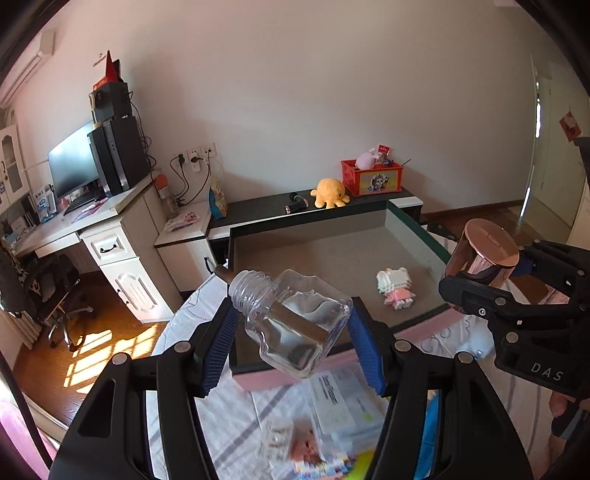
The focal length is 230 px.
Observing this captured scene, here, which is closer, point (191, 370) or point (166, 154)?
point (191, 370)

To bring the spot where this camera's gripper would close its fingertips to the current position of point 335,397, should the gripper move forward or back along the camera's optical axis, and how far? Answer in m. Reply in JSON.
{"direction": "forward", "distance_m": 0.023}

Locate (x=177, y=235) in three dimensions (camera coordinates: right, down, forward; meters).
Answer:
(-0.562, -0.039, 1.039)

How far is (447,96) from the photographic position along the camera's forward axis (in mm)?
1108

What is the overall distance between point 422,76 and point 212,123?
141.0 centimetres

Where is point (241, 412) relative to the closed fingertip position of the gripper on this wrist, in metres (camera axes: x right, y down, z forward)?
(-0.048, 0.133, 0.045)

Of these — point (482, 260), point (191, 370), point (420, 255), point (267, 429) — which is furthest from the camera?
point (420, 255)

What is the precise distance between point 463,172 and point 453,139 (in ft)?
1.122

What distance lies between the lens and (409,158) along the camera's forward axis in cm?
136.2

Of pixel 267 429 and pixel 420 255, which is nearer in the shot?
pixel 267 429

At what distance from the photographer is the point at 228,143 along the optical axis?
116.6cm

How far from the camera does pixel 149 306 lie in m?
1.041

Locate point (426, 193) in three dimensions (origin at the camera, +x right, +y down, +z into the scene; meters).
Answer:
(1.078, -0.392, 1.537)

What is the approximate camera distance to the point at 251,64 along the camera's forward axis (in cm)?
93.2

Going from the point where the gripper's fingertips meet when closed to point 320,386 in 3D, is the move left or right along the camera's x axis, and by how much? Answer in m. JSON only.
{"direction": "right", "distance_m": 0.026}

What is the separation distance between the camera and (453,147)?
1.338 metres

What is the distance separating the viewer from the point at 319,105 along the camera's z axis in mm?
1116

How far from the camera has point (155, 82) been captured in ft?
2.848

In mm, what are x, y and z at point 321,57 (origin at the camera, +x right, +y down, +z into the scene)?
(175, -1044, 954)

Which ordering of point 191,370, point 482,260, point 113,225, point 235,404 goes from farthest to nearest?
point 113,225
point 235,404
point 482,260
point 191,370

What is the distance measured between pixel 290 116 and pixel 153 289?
1180 millimetres

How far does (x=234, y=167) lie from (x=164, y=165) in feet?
1.433

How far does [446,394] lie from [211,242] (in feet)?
3.684

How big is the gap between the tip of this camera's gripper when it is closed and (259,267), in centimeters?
22.3

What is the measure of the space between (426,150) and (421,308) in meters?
1.562

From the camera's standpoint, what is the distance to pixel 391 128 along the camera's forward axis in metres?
1.234

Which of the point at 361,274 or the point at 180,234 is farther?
the point at 180,234
